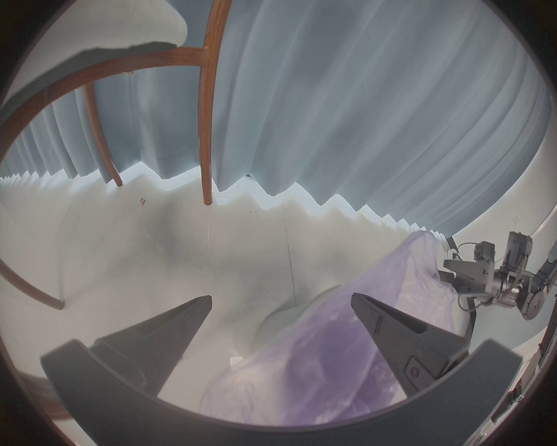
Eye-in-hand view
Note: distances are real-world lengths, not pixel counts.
Q: How far would I have to move to get from the spot at (367, 190) to the spot at (322, 95) in a straight line?
A: about 45.5 centimeters
Q: how far is the spot at (247, 354) from the spot at (216, 354) in real life
A: about 7.2 centimeters
Q: Can you tell if the spot at (309, 165) is closer to the camera than the spot at (216, 354)?
A: no
Q: Let me know how far beyond the spot at (322, 95) the spot at (367, 190) sits along the viewing direction.
A: about 32.1 centimeters
Q: How much distance separates the camera from the spot at (408, 151)?
A: about 41.6 centimeters
Q: Compute the norm of the vector from the spot at (408, 151) to the spot at (202, 269).
A: about 78.1 centimeters
Q: What's the depth to the spot at (247, 354)?
A: about 27.8 centimeters
Q: Find the distance between the spot at (202, 269) and the camera.
A: about 35.0 centimeters
